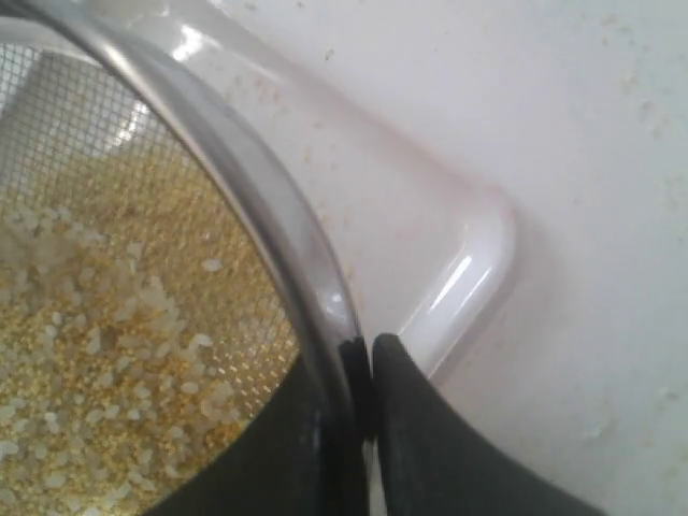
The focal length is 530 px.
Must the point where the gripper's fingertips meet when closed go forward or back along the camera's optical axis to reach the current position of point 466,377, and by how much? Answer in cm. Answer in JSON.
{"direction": "forward", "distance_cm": 7.4}

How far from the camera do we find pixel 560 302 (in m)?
0.191

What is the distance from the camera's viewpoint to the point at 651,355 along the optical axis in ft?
0.621

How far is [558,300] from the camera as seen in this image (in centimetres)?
19.1

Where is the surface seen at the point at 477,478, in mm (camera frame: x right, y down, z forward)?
(16, 29, 64)

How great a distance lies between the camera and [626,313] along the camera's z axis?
0.190 metres

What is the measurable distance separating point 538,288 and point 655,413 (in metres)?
0.060

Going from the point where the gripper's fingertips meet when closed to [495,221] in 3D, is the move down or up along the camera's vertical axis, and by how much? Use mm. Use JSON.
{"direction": "up", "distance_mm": 39}

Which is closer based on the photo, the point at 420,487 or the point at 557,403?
the point at 420,487

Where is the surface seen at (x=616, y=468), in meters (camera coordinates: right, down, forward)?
(0.098, 0.083, 0.191)

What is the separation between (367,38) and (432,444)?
6.29 inches

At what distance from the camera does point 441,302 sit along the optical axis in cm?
19.2

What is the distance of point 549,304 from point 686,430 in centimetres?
6.5

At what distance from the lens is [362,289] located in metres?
0.193

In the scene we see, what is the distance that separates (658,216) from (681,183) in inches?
0.55

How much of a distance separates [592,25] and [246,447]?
187mm

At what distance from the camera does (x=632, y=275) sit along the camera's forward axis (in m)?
0.189

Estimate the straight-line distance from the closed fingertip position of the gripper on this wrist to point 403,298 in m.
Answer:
0.076

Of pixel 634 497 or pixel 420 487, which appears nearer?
pixel 420 487

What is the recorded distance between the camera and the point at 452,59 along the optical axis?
0.194 meters

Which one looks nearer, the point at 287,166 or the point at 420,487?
the point at 420,487

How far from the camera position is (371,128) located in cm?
19.4

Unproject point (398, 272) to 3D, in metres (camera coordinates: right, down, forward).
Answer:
(0.020, 0.013, 0.192)

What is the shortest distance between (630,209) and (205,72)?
160 millimetres

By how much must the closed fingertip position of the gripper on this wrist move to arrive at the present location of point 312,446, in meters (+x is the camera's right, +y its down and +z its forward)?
(-0.006, -0.003, -0.043)
